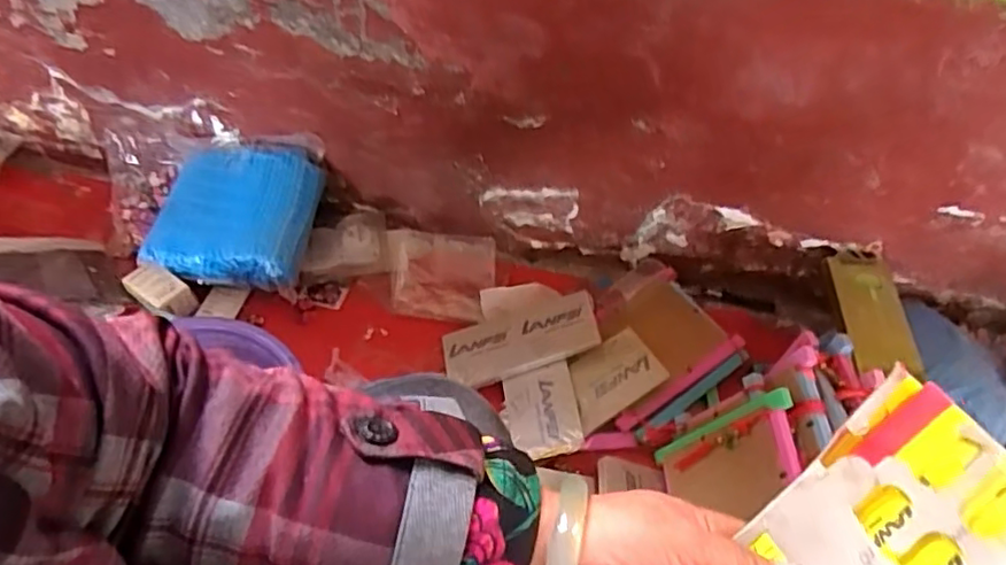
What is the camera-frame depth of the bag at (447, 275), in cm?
99.0
